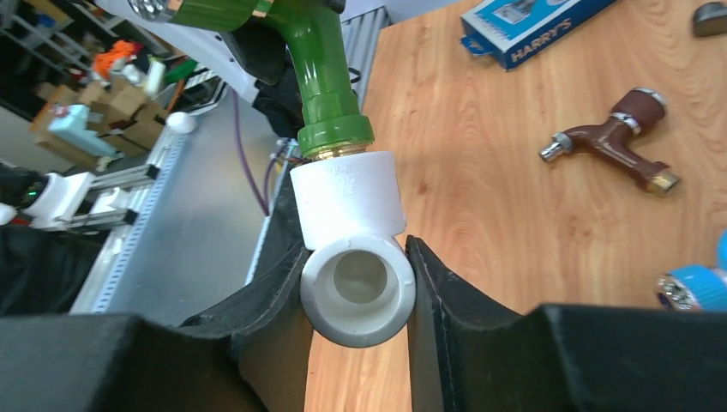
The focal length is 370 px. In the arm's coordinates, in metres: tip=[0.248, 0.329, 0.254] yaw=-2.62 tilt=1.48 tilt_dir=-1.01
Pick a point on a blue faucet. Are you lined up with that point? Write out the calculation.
Blue faucet: pixel (695, 285)
Where the gripper would land if lowered straight down: (345, 248)
Gap right in the image ≈ 0.162 m
Gap up in the image ≈ 0.025 m (as if seen from straight overhead; perspective puts the point's pixel below the landing spot)
Image right, in the arm's axes = (cos(yaw), sin(yaw)) = (cos(-2.62), sin(-2.62)) = (-0.867, -0.498)
Image up, in the arm's axes = (-sin(yaw), cos(yaw)) = (0.498, -0.867)
Move = gap right * image right + gap up * image up = 0.162 * (-0.867, -0.498) + 0.025 * (0.498, -0.867) = (-0.128, -0.102) m
New position = tip + move = (0.248, 0.329) + (-0.128, -0.102) = (0.120, 0.227) m
Distance to move = sqrt((-0.128)^2 + (-0.102)^2) = 0.164 m
Lined up (within 0.02 m)? 0.164 >= 0.02, so no
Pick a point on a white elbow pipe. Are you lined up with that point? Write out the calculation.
White elbow pipe: pixel (351, 222)
Where the gripper would land if lowered straight down: (345, 248)
Gap right in the image ≈ 0.017 m
Gap up in the image ≈ -0.007 m (as if seen from straight overhead; perspective puts the point's pixel above the landing spot)
Image right, in the arm's axes = (cos(yaw), sin(yaw)) = (cos(-2.62), sin(-2.62)) = (-0.867, -0.498)
Image up, in the arm's axes = (-sin(yaw), cos(yaw)) = (0.498, -0.867)
Move = gap right * image right + gap up * image up = 0.017 * (-0.867, -0.498) + (-0.007) * (0.498, -0.867) = (-0.018, -0.002) m
New position = tip + move = (0.248, 0.329) + (-0.018, -0.002) = (0.230, 0.327) m
Distance to move = sqrt((-0.018)^2 + (-0.002)^2) = 0.018 m
Lined up (within 0.02 m)? 0.018 < 0.02, so yes
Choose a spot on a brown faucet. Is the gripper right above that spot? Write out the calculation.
Brown faucet: pixel (616, 137)
Where the gripper would land if lowered straight down: (345, 248)
Gap right in the image ≈ 0.167 m
Gap up in the image ≈ 0.170 m
Image right, in the arm's axes = (cos(yaw), sin(yaw)) = (cos(-2.62), sin(-2.62)) = (-0.867, -0.498)
Image up, in the arm's axes = (-sin(yaw), cos(yaw)) = (0.498, -0.867)
Move = gap right * image right + gap up * image up = 0.167 * (-0.867, -0.498) + 0.170 * (0.498, -0.867) = (-0.060, -0.231) m
New position = tip + move = (0.248, 0.329) + (-0.060, -0.231) = (0.188, 0.098) m
Distance to move = sqrt((-0.060)^2 + (-0.231)^2) = 0.239 m
Lined up (within 0.02 m)? 0.239 >= 0.02, so no
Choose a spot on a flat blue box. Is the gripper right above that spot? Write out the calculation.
Flat blue box: pixel (531, 25)
Where the gripper would land if lowered straight down: (345, 248)
Gap right in the image ≈ 0.142 m
Gap up in the image ≈ 0.358 m
Image right, in the arm's axes = (cos(yaw), sin(yaw)) = (cos(-2.62), sin(-2.62)) = (-0.867, -0.498)
Image up, in the arm's axes = (-sin(yaw), cos(yaw)) = (0.498, -0.867)
Move = gap right * image right + gap up * image up = 0.142 * (-0.867, -0.498) + 0.358 * (0.498, -0.867) = (0.055, -0.381) m
New position = tip + move = (0.248, 0.329) + (0.055, -0.381) = (0.303, -0.052) m
Distance to move = sqrt(0.055^2 + (-0.381)^2) = 0.385 m
Lined up (within 0.02 m)? 0.385 >= 0.02, so no
